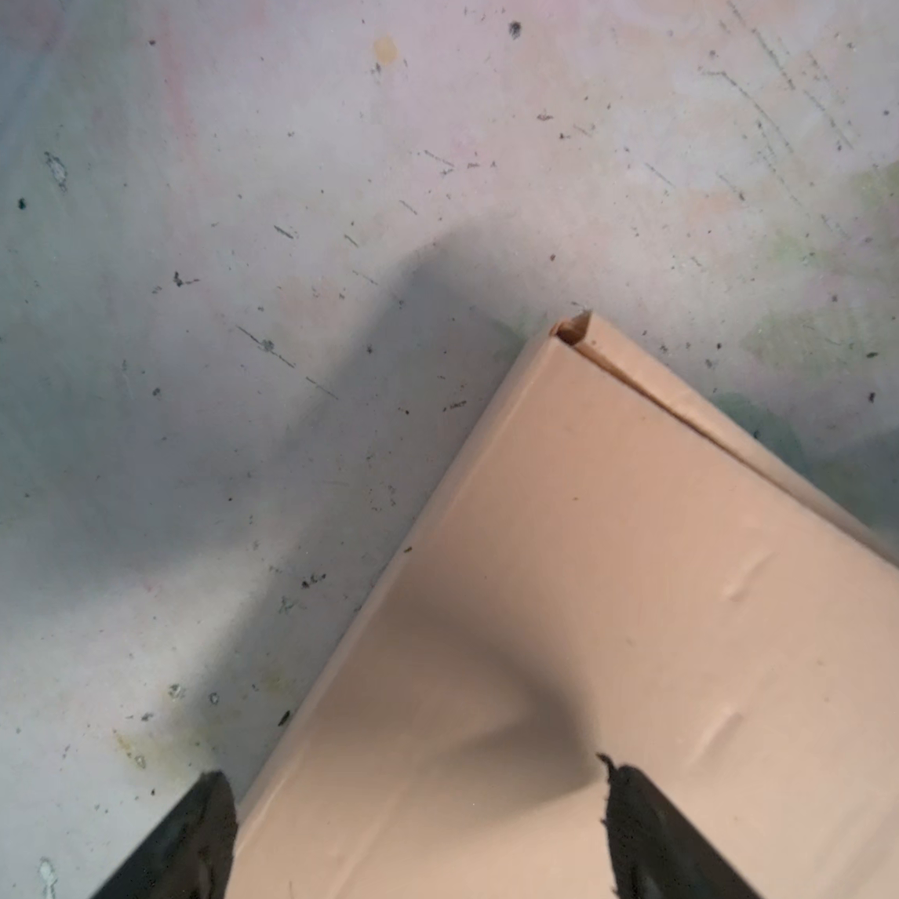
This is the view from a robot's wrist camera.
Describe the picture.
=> A tan cardboard box lies on a pale, scuffed and paint-stained surface, with two dark gripper tips at the bottom edge and soft shadows across the scene.
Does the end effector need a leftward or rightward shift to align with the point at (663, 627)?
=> right
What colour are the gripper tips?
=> The gripper tips are black or very dark grey.
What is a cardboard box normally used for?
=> It is normally used for storing, packing or shipping things.
